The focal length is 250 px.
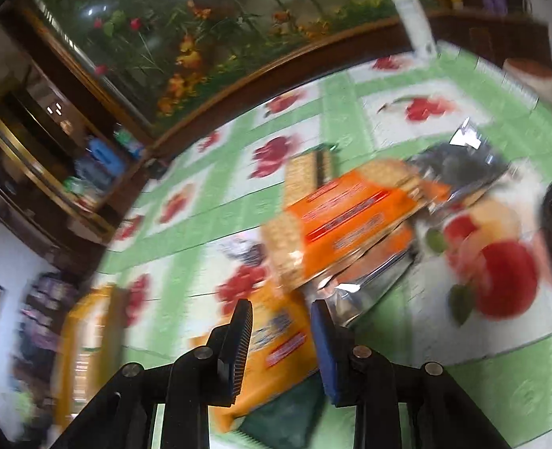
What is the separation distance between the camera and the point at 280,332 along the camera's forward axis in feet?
0.388

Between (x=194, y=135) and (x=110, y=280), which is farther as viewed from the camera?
(x=194, y=135)

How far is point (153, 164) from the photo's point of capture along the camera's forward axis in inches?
22.08

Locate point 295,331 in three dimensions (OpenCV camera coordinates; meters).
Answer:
(0.010, 0.053, 0.115)

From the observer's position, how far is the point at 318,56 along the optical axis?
87.7cm

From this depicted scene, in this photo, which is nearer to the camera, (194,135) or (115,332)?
(115,332)

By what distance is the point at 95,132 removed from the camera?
1209mm

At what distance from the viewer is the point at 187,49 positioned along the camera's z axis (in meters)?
0.906

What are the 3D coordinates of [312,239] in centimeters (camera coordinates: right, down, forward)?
(1.9, 0.8, 13.0)

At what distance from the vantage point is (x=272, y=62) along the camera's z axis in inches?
37.29

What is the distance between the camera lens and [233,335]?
86 mm

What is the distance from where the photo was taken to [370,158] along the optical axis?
210mm

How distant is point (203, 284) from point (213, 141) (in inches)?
14.65

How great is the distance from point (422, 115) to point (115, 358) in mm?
460

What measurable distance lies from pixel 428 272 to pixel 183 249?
0.265m

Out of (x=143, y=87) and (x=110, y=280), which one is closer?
(x=110, y=280)

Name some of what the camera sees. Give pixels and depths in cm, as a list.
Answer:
- orange snack bag (272, 347): 11.5 cm

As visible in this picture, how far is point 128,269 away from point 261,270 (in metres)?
0.297
